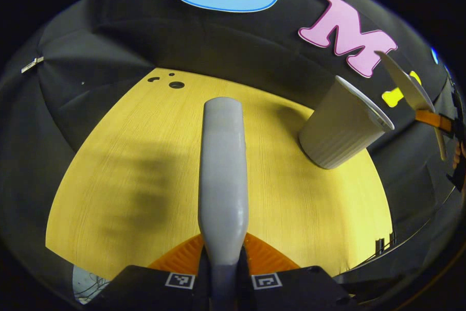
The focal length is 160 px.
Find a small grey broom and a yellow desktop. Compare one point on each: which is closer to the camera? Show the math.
Small grey broom: at (223, 175), depth ≈ 11.1 cm
Yellow desktop: at (128, 186), depth ≈ 27.3 cm
Comparison: 11.1 < 27.3
Closer to the camera: small grey broom
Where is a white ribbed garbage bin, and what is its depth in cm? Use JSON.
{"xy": [341, 132], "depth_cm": 33.0}
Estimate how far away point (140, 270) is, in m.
0.07
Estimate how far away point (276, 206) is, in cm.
32.5
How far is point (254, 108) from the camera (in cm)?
52.9
